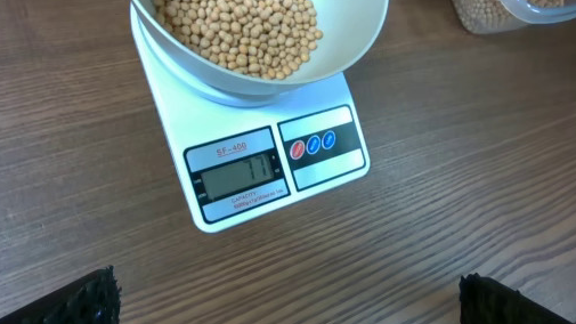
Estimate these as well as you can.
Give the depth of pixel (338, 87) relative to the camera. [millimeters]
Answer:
307 mm
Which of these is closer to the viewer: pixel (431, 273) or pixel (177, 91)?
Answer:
Pixel (177, 91)
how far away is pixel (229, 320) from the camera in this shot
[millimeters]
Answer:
268 mm
